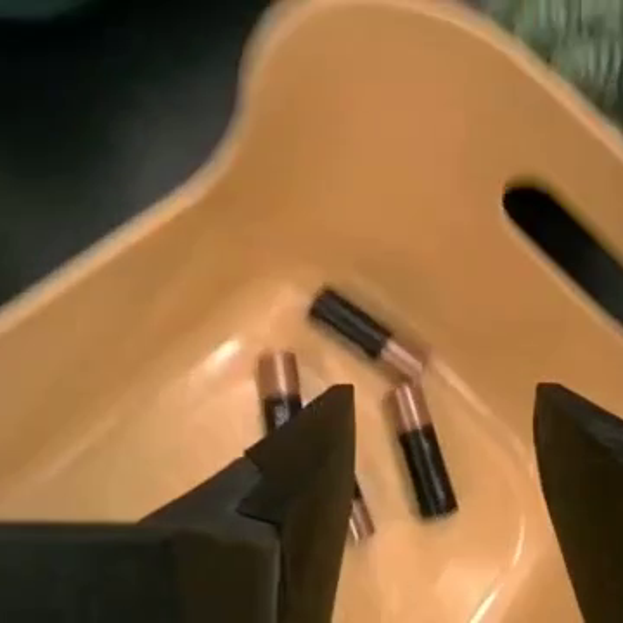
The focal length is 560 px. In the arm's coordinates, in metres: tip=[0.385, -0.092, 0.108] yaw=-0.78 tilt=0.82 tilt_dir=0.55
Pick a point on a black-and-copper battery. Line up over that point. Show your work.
Black-and-copper battery: pixel (279, 371)
Spot straight below the gripper: (348, 478)
Offset right in the image ≈ -0.027 m
Offset up in the image ≈ 0.032 m
Image right, in the arm's axes = (cos(yaw), sin(yaw)) = (cos(-0.78), sin(-0.78)) = (0.711, -0.703)
Image up, in the arm's axes = (-sin(yaw), cos(yaw)) = (0.703, 0.711)
Move = offset right · image right + offset up · image up = -0.027 · (0.711, -0.703) + 0.032 · (0.703, 0.711) = (0.003, 0.042) m
New position = tip + move = (0.385, -0.092) + (0.003, 0.042) = (0.388, -0.050) m
Length of the move = √(0.003² + 0.042²) = 0.042 m
Lined up before the move (within 0.02 m)? 0.042 ≥ 0.02, so no
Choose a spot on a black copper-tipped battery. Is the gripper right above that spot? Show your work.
Black copper-tipped battery: pixel (433, 485)
Spot straight below the gripper: (348, 478)
Offset right in the image ≈ 0.028 m
Offset up in the image ≈ -0.002 m
Image right, in the arm's axes = (cos(yaw), sin(yaw)) = (cos(-0.78), sin(-0.78)) = (0.711, -0.703)
Image up, in the arm's axes = (-sin(yaw), cos(yaw)) = (0.703, 0.711)
Move = offset right · image right + offset up · image up = 0.028 · (0.711, -0.703) + (-0.002) · (0.703, 0.711) = (0.019, -0.021) m
New position = tip + move = (0.385, -0.092) + (0.019, -0.021) = (0.404, -0.113) m
Length of the move = √(0.019² + (-0.021)²) = 0.028 m
Lined up (within 0.02 m)? 0.028 ≥ 0.02, so no
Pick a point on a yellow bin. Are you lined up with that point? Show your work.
Yellow bin: pixel (78, 409)
Spot straight below the gripper: (348, 478)
Offset right in the image ≈ -0.084 m
Offset up in the image ≈ 0.012 m
Image right, in the arm's axes = (cos(yaw), sin(yaw)) = (cos(-0.78), sin(-0.78)) = (0.711, -0.703)
Image up, in the arm's axes = (-sin(yaw), cos(yaw)) = (0.703, 0.711)
Move = offset right · image right + offset up · image up = -0.084 · (0.711, -0.703) + 0.012 · (0.703, 0.711) = (-0.051, 0.068) m
New position = tip + move = (0.385, -0.092) + (-0.051, 0.068) = (0.334, -0.024) m
Length of the move = √((-0.051)² + 0.068²) = 0.085 m
Lined up (within 0.02 m)? 0.085 ≥ 0.02, so no
